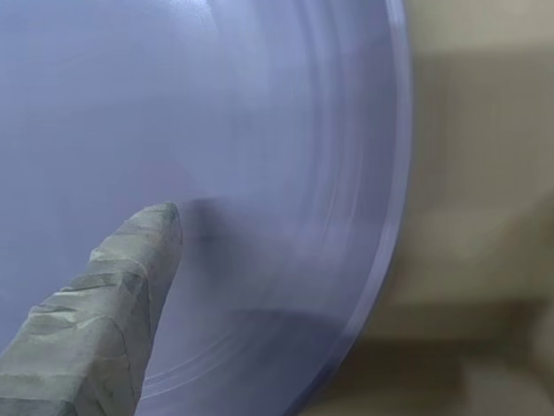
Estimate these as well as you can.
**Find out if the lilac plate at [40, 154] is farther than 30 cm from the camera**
no

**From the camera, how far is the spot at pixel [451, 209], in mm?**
It's about 137 mm away.

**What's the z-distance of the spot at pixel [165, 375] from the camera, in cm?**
That's 15.6 cm.

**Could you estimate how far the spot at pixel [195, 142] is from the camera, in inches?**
5.8 in.

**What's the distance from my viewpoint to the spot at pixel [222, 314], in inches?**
5.9 in.

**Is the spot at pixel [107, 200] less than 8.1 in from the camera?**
yes

